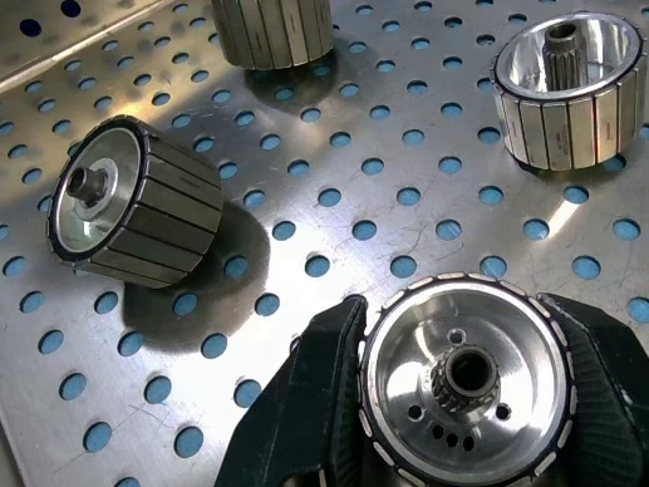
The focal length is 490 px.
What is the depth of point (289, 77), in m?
0.166
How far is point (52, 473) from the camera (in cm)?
10.3
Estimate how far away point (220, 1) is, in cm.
14.5
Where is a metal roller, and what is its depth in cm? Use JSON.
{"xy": [138, 203], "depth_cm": 10.3}
